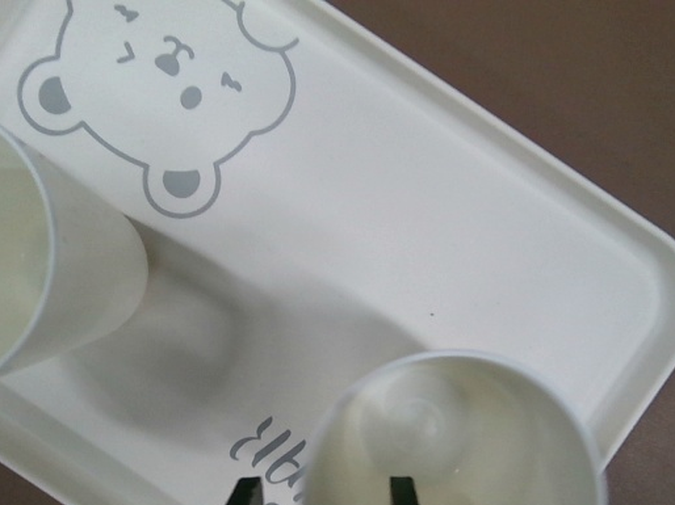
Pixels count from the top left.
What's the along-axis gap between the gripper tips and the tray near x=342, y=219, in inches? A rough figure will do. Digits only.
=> 2
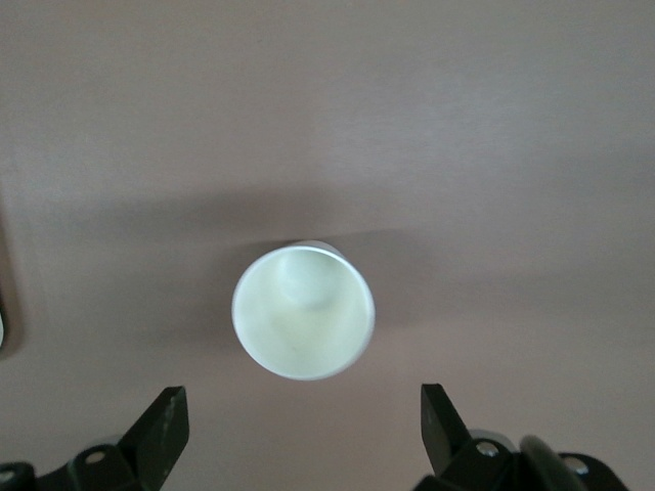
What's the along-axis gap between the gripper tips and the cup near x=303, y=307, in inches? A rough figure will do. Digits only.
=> 5
